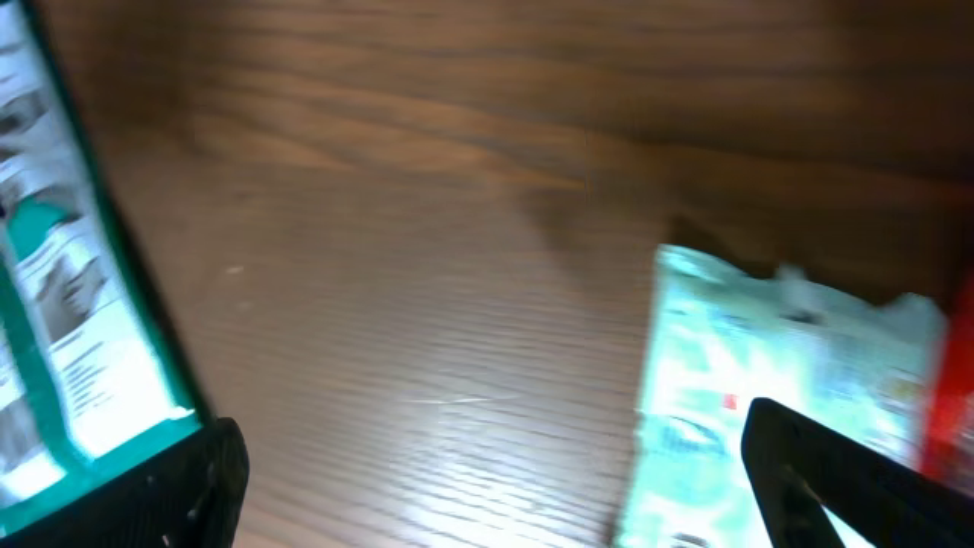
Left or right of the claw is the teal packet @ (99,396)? Left.
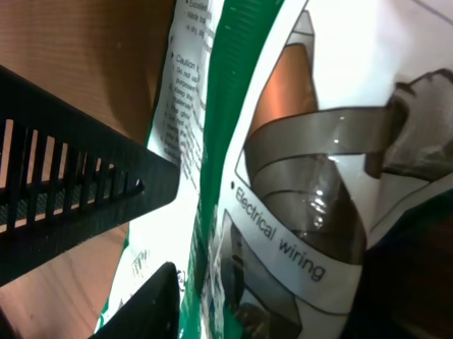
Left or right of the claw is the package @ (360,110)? Right.
